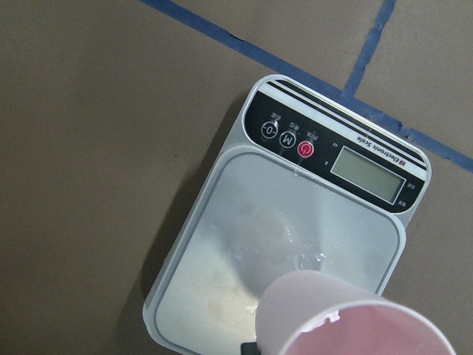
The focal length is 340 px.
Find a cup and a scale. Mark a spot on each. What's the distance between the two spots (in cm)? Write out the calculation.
Cup: pixel (311, 313), depth ≈ 15.9 cm
Scale: pixel (311, 188), depth ≈ 23.3 cm
Offset in the image plane ≈ 5.9 cm
Depth offset = 23.3 − 15.9 = 7.4 cm
Total distance = √(offset in the image plane² + depth offset²) = √(5.9² + 7.4²) = 9.5 cm
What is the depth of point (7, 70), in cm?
24.0
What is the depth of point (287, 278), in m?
0.222
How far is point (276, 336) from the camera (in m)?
0.156
